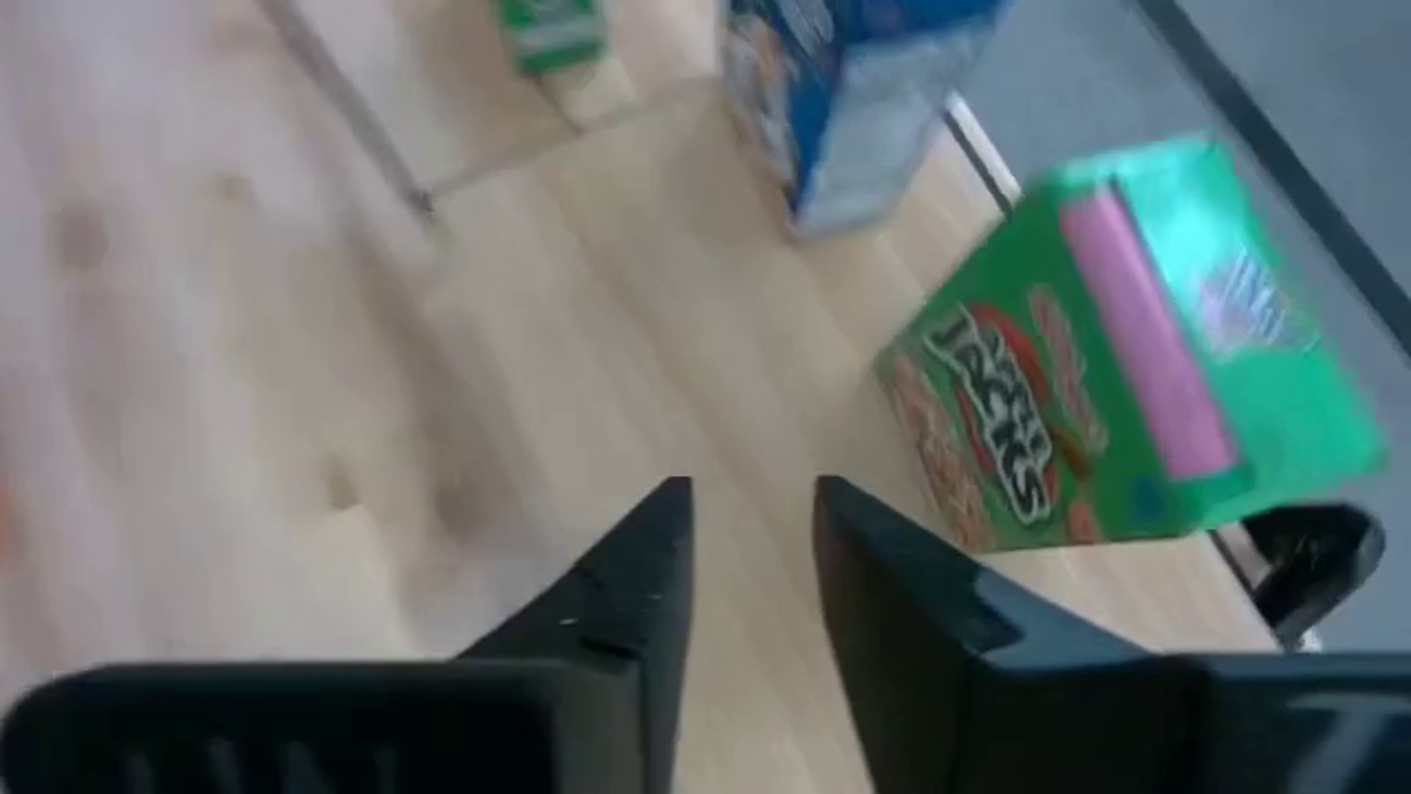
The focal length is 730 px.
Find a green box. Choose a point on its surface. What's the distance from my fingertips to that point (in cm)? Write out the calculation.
Where the fingertips would meet: pixel (767, 517), depth: about 10.9 cm
Green box: pixel (1114, 353), depth: about 13.4 cm
Ahead = object depth - fingertip depth = 13.4 - 10.9 = 2.5 cm
Right of the fingertips: about 6.7 cm
Down from the fingertips: about -2.6 cm
Total distance = sqrt(ahead^2 + right^2 + down^2) = sqrt(2.5^2 + 6.7^2 + (-2.6)^2) = 7.6 cm
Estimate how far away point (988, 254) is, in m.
0.16
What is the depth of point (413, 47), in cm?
33.5
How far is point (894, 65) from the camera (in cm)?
17.7
